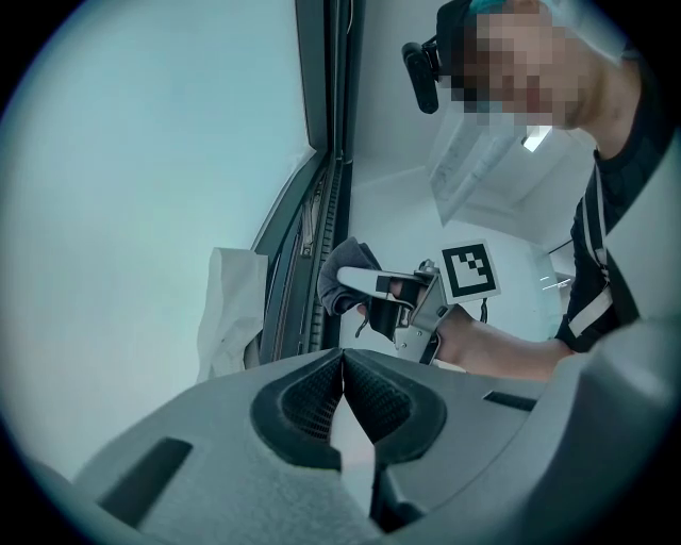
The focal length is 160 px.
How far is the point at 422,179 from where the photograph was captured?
0.45 metres

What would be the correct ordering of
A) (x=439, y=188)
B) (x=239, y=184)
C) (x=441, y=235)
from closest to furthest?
(x=239, y=184) → (x=441, y=235) → (x=439, y=188)

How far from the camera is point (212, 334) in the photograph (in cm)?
16.6

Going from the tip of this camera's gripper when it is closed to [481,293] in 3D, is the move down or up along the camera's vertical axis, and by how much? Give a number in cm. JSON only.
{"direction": "up", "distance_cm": 3.0}

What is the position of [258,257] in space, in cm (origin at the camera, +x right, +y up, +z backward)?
(-13.6, 2.1, -24.7)

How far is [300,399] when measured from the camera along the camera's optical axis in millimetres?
64

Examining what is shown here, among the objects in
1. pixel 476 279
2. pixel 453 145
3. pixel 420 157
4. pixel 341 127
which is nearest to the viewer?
pixel 476 279

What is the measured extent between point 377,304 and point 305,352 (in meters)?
0.13

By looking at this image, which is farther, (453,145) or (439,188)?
(439,188)

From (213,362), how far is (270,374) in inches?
6.59

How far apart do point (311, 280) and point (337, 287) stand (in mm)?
69

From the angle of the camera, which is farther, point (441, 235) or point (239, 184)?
point (441, 235)

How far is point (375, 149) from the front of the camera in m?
0.47

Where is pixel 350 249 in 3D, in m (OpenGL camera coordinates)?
(0.014, 0.028, -0.220)

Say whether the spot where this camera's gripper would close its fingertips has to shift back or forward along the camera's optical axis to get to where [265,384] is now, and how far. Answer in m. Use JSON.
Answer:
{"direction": "back", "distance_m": 0.049}

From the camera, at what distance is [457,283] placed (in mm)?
140

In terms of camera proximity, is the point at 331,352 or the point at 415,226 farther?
the point at 415,226

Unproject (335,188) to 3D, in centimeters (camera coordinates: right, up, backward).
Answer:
(-1.1, 18.9, -35.1)

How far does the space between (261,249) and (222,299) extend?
11.4 cm

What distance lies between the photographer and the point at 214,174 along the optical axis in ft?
0.52

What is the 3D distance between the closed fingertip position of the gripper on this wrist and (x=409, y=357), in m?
0.10

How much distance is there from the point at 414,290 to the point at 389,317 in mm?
63

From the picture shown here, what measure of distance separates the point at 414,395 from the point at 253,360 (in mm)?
265

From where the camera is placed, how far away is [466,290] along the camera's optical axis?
13.6 cm

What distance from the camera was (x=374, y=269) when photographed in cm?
21.6

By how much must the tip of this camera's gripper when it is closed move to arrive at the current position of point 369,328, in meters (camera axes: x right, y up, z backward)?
(0.048, -0.059, -0.185)

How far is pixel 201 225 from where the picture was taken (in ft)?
0.53
